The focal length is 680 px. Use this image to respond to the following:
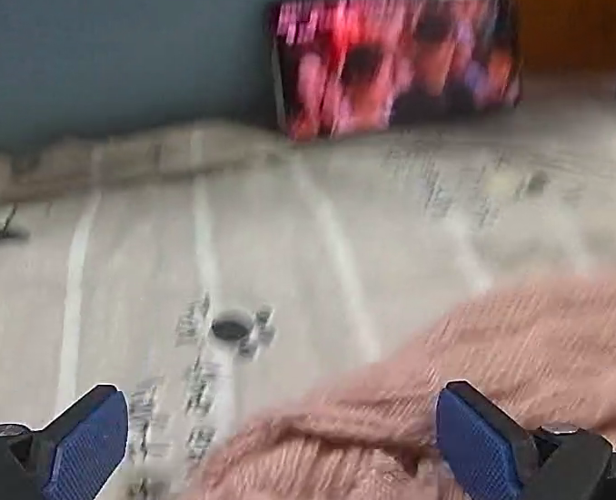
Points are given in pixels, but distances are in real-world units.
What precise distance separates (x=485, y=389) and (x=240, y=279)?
3.77 inches

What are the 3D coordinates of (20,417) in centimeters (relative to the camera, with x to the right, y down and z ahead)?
(-7.8, 4.7, 17.0)

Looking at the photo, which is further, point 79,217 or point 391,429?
point 79,217

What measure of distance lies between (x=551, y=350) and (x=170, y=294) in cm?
12.0

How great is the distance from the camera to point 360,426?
0.14 metres

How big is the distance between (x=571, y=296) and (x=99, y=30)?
22.9 cm

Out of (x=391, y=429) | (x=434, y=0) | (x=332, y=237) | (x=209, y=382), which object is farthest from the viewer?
(x=434, y=0)

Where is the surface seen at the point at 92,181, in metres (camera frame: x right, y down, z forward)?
(-0.094, -0.029, 0.284)

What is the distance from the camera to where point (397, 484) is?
0.13 meters

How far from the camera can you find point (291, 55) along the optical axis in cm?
32.2

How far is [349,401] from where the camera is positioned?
0.14 meters

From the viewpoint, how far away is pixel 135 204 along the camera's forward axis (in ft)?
0.87

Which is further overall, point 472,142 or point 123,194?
point 472,142

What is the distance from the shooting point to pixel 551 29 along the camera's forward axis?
431mm

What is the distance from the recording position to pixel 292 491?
127 millimetres

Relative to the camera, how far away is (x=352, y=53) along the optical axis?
1.100ft

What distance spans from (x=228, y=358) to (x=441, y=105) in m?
0.22

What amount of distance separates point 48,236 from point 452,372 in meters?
0.16

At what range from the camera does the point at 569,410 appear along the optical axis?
0.510ft

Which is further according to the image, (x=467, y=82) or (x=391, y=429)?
(x=467, y=82)

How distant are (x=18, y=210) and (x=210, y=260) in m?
0.09

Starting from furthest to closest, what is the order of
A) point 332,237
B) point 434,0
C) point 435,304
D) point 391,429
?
point 434,0 > point 332,237 > point 435,304 > point 391,429

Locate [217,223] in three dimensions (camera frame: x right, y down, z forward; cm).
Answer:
(-3.4, -1.0, 25.3)
